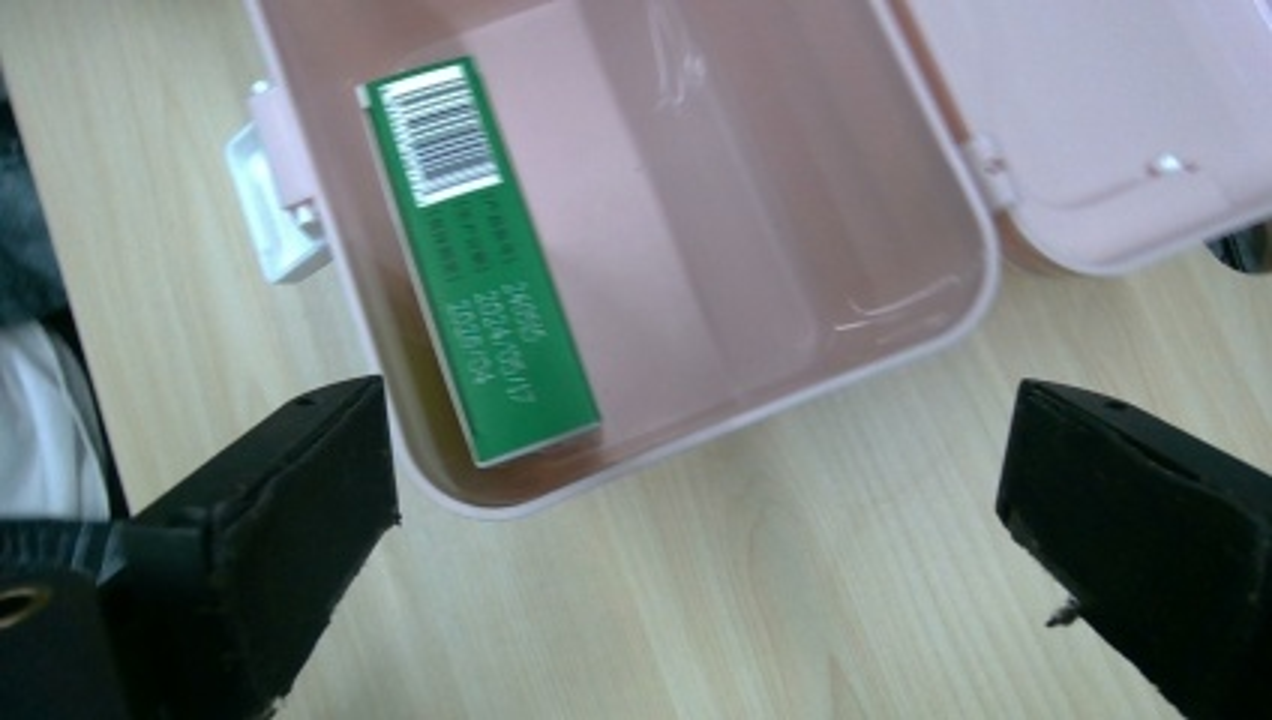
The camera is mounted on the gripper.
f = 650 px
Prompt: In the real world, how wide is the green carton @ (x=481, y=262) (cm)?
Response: Somewhere near 3 centimetres.

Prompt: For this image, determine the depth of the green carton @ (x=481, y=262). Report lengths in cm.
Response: 14 centimetres from the camera.

